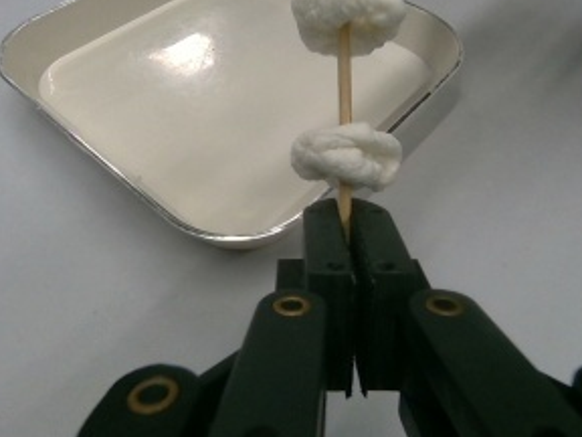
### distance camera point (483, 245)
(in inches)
I'd say 6.0 inches.

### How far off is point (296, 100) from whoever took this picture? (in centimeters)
Approximately 18.5 centimeters.

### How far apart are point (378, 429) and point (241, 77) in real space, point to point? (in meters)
It comes to 0.148 meters.

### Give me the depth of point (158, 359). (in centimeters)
12.7 centimeters or so.

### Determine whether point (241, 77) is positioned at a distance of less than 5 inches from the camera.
No

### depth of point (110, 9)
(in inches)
8.0 inches from the camera.

